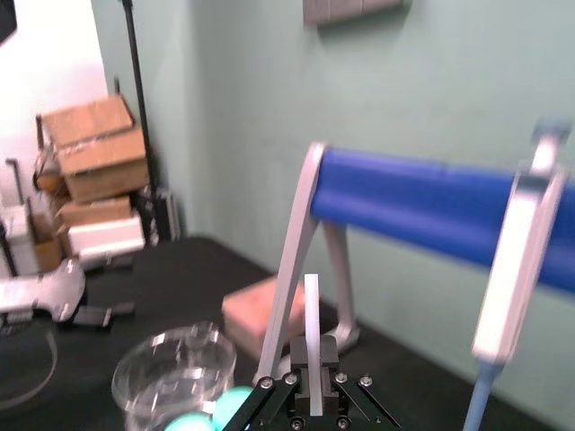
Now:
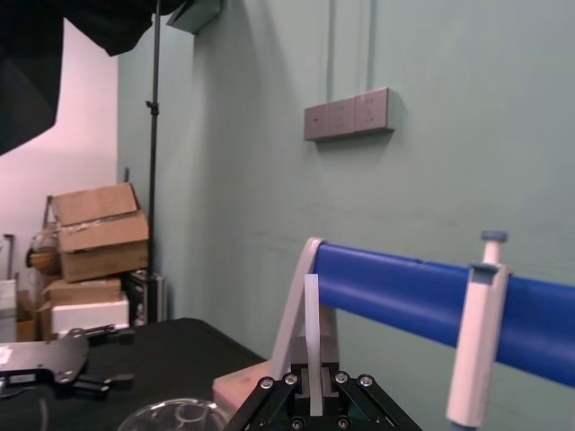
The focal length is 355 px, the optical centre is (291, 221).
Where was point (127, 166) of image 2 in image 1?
[115, 74]
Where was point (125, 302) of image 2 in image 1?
[137, 219]
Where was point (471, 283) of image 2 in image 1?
[513, 199]
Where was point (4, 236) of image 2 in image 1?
[5, 161]
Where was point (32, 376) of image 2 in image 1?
[30, 315]
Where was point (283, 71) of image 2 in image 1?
out of view
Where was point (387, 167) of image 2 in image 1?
[402, 53]
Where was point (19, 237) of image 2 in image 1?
[22, 161]
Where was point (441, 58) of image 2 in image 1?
out of view
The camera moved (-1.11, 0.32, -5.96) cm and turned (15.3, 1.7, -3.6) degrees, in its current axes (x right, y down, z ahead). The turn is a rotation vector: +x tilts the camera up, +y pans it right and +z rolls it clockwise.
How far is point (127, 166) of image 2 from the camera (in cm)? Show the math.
Same point in image 1: (115, 74)
Lens distortion: small
Without the rotation = (115, 74) rotated by (-15.3, -1.7, 3.6) degrees = (121, 165)
Disparity in x = 121 − 127 = -6 px, too small to triangulate
Estimated depth ≈ 238.8 cm
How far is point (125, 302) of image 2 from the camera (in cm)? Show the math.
Same point in image 1: (137, 219)
Lens distortion: small
Without the rotation = (137, 219) rotated by (-15.3, -1.7, 3.6) degrees = (117, 306)
Disparity in x = 117 − 125 = -8 px, too small to triangulate
Estimated depth ≈ 169.6 cm
